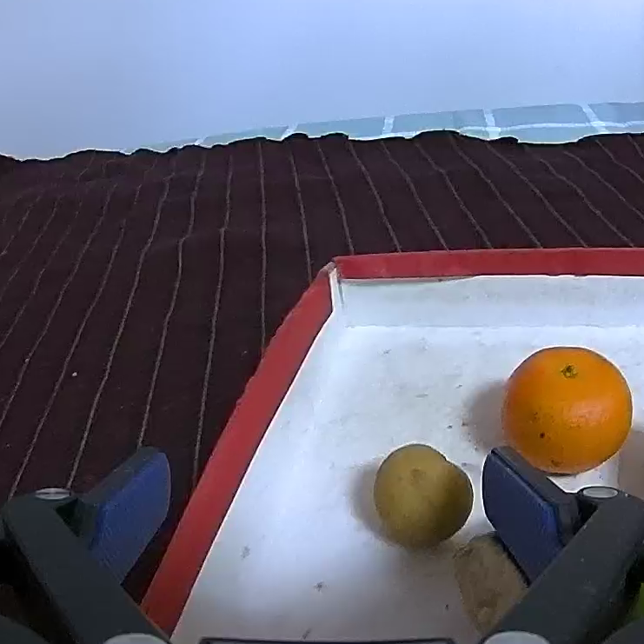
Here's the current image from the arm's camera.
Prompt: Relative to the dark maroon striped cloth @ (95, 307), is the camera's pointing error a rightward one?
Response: yes

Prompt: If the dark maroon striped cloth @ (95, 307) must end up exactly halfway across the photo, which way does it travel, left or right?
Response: right

